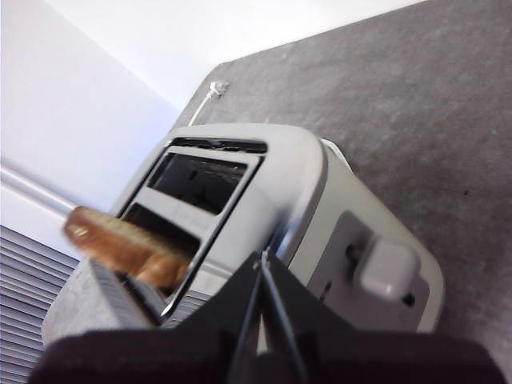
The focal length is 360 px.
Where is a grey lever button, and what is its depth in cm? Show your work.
Location: (388, 266)
Opposite edges: (375, 294), (399, 243)
Apparent span = √((399 - 375)² + (294 - 243)²) = 56 px
True span ≈ 2.7 cm
Depth = focal length × true span / apparent span = 360 × 2.7 / 56 = 17.4 cm
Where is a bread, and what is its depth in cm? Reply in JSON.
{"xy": [123, 247], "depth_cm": 22.0}
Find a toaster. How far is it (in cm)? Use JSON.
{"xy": [267, 166], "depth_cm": 20.0}
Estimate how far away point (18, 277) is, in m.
1.214
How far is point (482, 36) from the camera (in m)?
0.395
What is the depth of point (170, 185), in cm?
29.7
